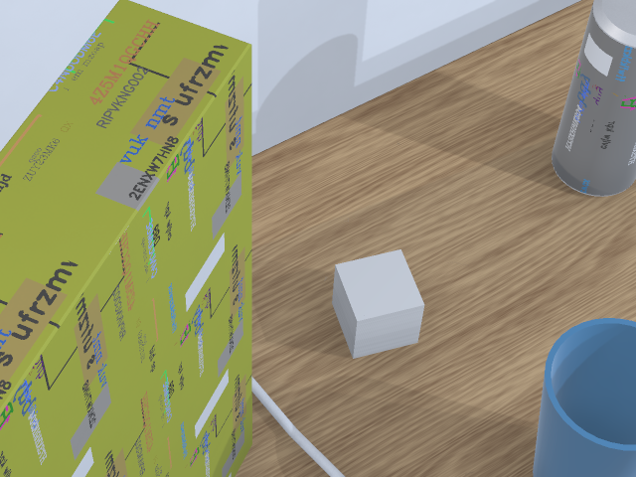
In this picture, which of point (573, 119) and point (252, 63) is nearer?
point (573, 119)

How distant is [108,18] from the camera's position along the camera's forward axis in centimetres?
47.8

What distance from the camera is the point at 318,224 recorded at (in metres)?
0.802

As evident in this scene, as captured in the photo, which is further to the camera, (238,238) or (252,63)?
(252,63)

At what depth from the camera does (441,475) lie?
0.709 meters

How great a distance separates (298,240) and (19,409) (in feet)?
1.334

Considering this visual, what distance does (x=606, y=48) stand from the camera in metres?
0.728

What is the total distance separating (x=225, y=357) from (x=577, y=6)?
44.0 centimetres

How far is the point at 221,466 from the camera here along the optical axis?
665 millimetres

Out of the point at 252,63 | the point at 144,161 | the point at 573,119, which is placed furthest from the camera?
the point at 252,63

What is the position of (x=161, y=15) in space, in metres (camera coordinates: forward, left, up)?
(0.480, 0.055, 0.079)

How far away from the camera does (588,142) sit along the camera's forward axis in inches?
30.87

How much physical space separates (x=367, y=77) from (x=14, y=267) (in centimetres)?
54.1

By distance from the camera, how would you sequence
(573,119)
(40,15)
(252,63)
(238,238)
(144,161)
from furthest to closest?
(252,63), (573,119), (40,15), (238,238), (144,161)

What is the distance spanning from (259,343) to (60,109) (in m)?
0.320

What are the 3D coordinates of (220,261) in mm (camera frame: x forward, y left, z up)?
(536, 38, -9)

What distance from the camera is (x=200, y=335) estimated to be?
0.547 meters

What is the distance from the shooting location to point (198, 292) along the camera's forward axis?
1.716 feet

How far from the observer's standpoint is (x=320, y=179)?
82.2 centimetres

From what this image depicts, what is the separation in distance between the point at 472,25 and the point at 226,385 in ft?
1.409

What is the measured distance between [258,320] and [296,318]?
21 millimetres

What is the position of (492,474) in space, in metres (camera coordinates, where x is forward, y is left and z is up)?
(0.710, -0.091, -0.123)
